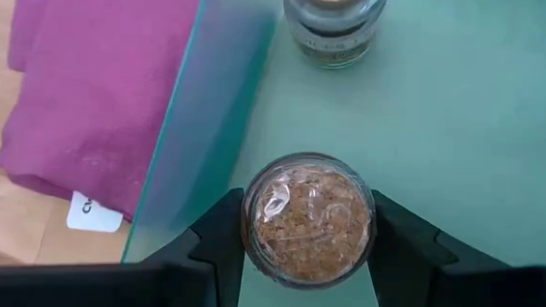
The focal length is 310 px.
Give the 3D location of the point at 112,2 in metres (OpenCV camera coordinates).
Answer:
(-0.079, -0.074, 0.152)

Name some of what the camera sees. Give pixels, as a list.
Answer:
- small glass jar (309,218)

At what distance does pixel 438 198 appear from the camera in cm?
14.2

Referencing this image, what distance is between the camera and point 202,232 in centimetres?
7.3

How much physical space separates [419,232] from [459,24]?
0.118m

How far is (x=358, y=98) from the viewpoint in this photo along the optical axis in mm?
151

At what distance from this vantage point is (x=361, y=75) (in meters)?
0.151

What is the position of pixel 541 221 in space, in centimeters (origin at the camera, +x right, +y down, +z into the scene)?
(11.6, 3.0, 13.3)

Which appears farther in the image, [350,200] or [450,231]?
[450,231]

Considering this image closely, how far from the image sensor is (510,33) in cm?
13.8

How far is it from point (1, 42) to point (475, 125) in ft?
0.902

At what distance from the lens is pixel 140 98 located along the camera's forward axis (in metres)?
0.123

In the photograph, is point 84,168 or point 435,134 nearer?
point 84,168

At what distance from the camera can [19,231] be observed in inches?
7.54

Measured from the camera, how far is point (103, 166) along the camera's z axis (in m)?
0.114

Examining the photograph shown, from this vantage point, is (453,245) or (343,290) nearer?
(453,245)

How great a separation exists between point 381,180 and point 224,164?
0.248ft

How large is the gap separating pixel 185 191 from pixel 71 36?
95 millimetres
